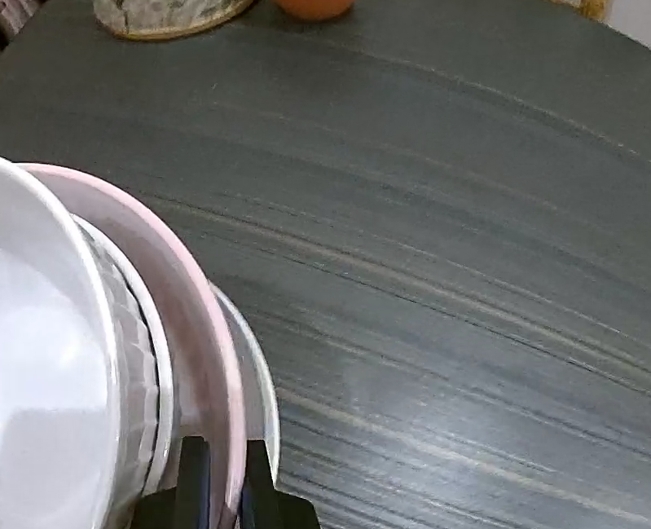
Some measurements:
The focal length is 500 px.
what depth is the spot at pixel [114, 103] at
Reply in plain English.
Maybe 29.4 centimetres.
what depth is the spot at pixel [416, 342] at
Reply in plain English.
Maybe 23.5 centimetres.
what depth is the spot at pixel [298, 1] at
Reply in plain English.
Maybe 30.4 centimetres.
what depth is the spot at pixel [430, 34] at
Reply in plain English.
Maybe 32.9 centimetres.
